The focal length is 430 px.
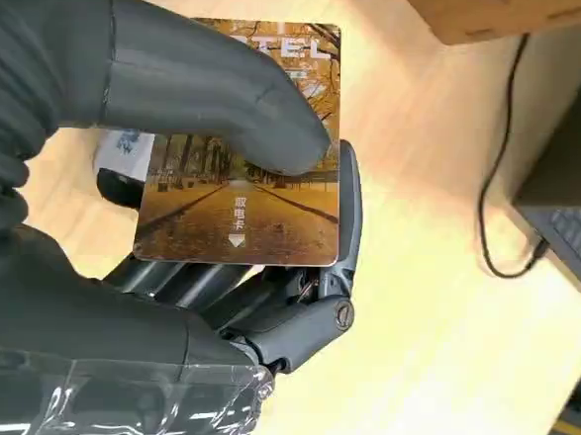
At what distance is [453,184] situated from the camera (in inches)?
13.59

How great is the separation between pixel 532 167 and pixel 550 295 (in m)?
0.15

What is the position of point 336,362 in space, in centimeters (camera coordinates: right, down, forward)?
(3.5, 11.2, 32.6)

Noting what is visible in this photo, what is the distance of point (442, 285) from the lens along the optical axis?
1.179 ft

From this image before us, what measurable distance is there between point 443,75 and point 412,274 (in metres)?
0.16

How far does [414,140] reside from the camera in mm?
322

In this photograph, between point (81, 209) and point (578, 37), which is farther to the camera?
point (578, 37)

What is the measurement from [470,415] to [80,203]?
0.39 metres

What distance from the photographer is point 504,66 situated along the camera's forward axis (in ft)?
1.11

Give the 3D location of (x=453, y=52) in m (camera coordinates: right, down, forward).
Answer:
(0.123, -0.124, 0.317)

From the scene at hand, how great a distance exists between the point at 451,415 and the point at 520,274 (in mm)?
149

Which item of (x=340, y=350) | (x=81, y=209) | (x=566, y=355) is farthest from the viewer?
(x=566, y=355)

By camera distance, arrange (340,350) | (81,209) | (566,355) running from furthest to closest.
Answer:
(566,355), (340,350), (81,209)

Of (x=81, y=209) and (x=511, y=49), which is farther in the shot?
(x=511, y=49)

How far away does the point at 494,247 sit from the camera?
37.7 cm

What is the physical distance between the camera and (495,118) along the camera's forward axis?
348mm

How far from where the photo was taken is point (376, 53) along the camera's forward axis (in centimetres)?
29.3

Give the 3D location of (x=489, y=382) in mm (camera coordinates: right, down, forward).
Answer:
(195, 162, 404)

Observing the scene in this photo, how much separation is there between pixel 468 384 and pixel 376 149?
24.7 cm

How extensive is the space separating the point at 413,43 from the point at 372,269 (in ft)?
0.55

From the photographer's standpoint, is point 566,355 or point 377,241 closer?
point 377,241

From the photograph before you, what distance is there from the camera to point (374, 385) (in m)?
0.35

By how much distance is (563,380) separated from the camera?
1.514 ft
